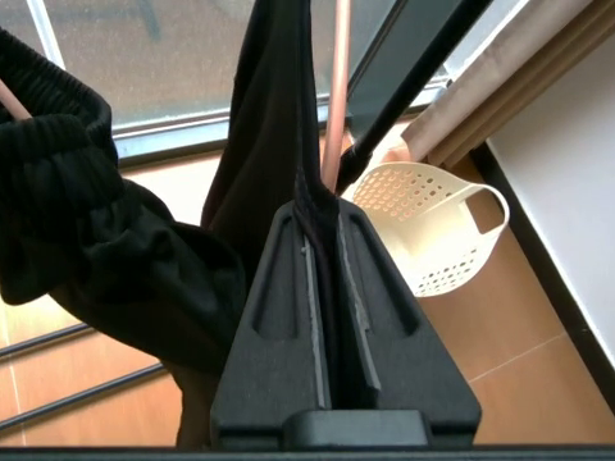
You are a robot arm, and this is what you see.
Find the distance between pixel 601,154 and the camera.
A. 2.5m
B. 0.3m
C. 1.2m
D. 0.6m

C.

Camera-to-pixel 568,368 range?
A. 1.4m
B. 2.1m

A.

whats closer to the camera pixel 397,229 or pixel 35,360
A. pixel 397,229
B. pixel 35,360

B.

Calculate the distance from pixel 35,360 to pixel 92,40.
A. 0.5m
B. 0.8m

B.

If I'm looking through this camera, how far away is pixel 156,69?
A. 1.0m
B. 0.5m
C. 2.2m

A.

